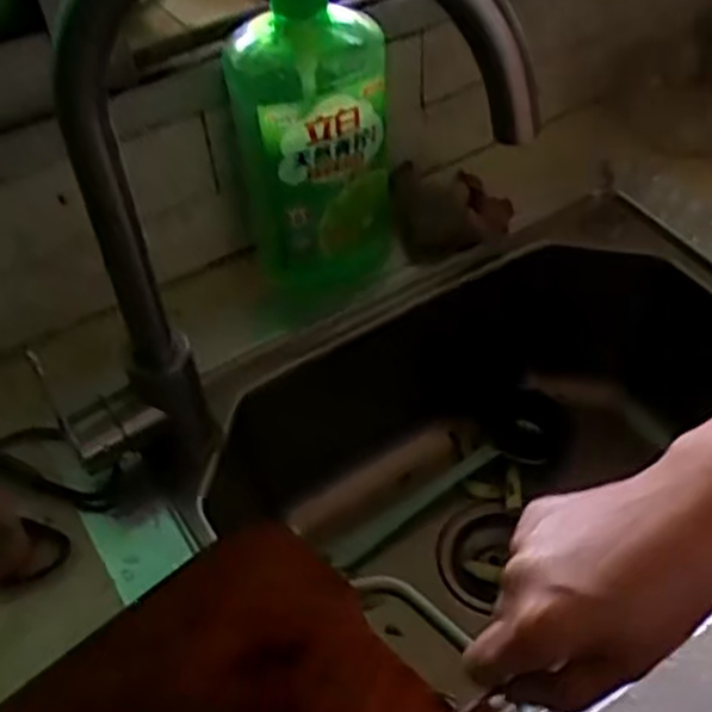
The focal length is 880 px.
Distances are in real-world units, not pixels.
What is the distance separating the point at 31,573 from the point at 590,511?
0.36m

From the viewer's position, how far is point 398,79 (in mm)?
744

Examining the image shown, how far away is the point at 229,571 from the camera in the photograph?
19.87 inches

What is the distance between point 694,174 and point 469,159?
198 millimetres

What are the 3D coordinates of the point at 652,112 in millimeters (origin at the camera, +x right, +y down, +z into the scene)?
(269, -220, 799)

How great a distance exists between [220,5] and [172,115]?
0.545 ft

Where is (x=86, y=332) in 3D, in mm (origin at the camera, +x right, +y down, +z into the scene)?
(-204, -17, 688)

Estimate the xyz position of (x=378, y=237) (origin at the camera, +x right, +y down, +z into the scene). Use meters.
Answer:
(0.018, -0.092, 0.698)

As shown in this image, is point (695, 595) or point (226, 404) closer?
point (695, 595)

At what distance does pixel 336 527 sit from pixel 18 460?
264mm

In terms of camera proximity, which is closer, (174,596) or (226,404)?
(174,596)

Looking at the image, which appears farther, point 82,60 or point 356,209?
point 356,209

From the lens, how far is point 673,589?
309mm

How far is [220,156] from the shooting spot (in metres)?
0.67

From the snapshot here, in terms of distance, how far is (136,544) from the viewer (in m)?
0.56

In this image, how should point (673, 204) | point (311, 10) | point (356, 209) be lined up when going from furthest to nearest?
point (673, 204), point (356, 209), point (311, 10)

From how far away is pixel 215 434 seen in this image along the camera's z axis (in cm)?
62.4

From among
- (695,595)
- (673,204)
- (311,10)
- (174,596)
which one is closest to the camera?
(695,595)

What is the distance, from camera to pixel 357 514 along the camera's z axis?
0.76 meters

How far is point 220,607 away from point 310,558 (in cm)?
5.7

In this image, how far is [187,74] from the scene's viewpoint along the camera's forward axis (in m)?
0.65

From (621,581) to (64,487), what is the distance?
1.307 feet

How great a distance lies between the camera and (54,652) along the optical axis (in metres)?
0.52
